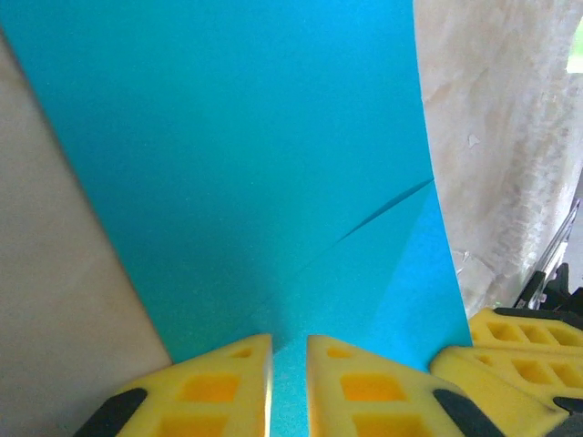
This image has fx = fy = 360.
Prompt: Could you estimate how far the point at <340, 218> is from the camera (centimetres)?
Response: around 10.2 cm

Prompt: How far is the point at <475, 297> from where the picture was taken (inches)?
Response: around 9.7 in

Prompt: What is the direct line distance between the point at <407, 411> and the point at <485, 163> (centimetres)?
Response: around 16.5 cm

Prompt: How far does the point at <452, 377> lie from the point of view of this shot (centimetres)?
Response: around 13.3 cm

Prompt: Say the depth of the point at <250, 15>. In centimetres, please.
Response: around 6.5 cm

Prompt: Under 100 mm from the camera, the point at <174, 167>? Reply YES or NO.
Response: YES

